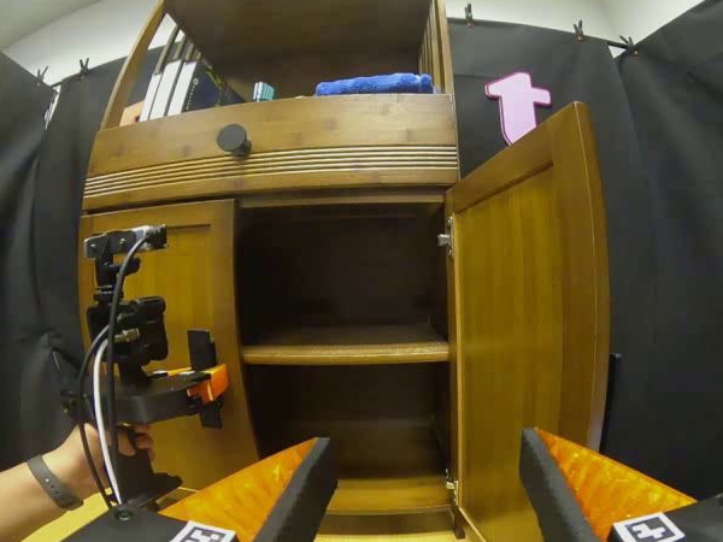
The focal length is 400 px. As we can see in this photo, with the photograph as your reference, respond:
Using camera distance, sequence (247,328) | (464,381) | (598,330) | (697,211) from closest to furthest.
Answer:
(598,330)
(464,381)
(247,328)
(697,211)

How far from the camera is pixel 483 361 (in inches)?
14.28

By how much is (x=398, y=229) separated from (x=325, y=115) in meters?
0.409

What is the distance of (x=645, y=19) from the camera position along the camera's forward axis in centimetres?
108.5

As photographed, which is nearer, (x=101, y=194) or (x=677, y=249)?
(x=101, y=194)

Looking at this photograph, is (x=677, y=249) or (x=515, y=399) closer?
(x=515, y=399)

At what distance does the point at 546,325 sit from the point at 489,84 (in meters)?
0.904

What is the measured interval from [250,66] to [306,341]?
0.808 m

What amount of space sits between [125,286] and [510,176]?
19.49 inches

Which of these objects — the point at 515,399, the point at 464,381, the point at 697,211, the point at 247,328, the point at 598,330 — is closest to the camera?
the point at 598,330

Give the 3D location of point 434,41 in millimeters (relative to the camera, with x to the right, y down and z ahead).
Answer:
(111, -461, 559)

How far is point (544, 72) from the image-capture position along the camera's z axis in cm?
87.5

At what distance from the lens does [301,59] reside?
84.9cm

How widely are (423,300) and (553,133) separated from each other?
64.7 centimetres

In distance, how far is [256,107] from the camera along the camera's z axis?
46.8cm

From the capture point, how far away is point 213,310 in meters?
0.468

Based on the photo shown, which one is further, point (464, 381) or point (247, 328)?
point (247, 328)

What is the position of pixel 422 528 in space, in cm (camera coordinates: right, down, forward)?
(8.5, 50.4, 52.0)

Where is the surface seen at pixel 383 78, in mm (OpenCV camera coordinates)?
(23, -318, 498)

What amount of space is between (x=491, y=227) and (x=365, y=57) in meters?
0.775

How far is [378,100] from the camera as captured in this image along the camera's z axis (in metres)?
0.463

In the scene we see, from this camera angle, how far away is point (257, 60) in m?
0.855

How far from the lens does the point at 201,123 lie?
0.468 meters
